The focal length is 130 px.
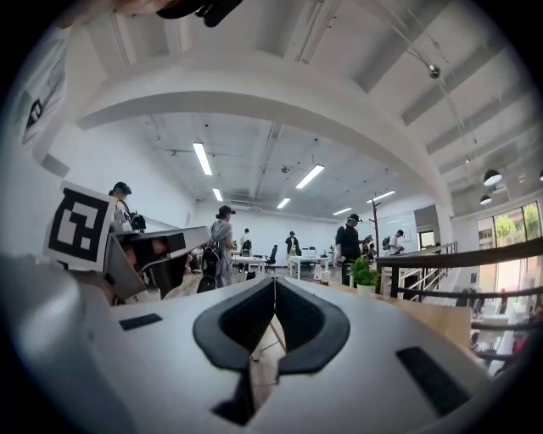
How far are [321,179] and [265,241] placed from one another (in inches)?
146.60

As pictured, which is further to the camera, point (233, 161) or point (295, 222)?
point (295, 222)

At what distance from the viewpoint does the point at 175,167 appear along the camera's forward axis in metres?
3.740

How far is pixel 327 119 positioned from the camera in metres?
0.938

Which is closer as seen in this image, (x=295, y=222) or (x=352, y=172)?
(x=352, y=172)

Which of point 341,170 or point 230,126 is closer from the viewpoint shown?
point 230,126

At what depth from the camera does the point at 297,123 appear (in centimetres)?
101.5

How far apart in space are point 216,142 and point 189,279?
3707 mm

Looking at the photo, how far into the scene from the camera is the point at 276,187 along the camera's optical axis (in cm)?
556.8

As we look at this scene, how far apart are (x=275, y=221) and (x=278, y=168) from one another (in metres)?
2.861

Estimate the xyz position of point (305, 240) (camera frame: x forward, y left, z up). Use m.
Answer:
(6.427, -1.654, -1.331)

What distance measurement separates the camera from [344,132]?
1.039m

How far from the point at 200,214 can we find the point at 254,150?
4381 mm

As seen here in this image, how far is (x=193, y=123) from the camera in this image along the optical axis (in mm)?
2205

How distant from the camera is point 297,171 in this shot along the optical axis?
14.040ft

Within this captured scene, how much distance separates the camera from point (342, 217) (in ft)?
21.609

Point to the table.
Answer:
[440, 322]

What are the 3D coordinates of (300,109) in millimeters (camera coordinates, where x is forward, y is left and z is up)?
(878, -224, 867)
